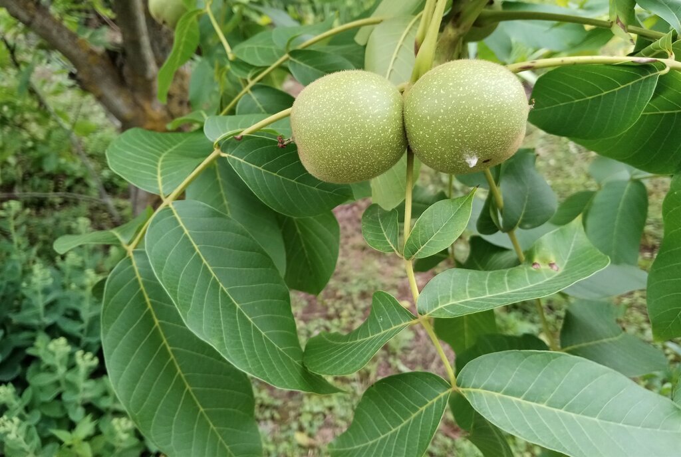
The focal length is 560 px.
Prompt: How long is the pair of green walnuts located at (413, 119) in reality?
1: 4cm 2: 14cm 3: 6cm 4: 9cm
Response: 4

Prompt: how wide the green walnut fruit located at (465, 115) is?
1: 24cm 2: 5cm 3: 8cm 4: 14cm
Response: 2

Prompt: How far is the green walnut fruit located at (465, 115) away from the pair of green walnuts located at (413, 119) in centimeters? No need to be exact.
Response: 2cm

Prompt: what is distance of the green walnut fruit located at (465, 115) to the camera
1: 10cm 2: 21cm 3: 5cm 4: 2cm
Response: 2

